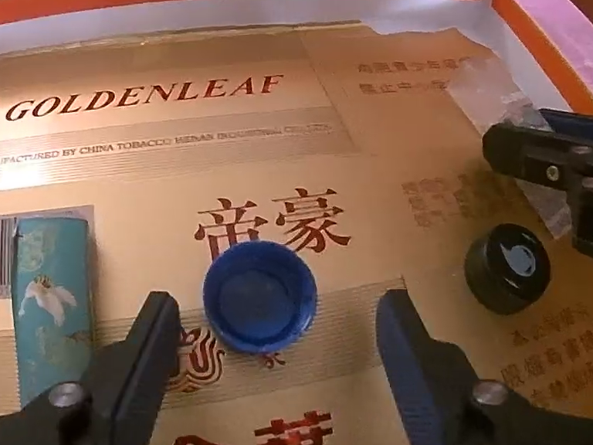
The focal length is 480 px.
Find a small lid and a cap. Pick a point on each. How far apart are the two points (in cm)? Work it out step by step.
Small lid: pixel (257, 289), depth ≈ 12.5 cm
Cap: pixel (506, 261), depth ≈ 13.9 cm
Offset across the image ≈ 7.9 cm
Depth offset = 13.9 - 12.5 = 1.4 cm
Total distance = √(offset across the image² + depth offset²) = √(7.9² + 1.4²) = 8.0 cm
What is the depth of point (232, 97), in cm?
18.3
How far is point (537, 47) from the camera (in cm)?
20.3
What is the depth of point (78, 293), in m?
0.117
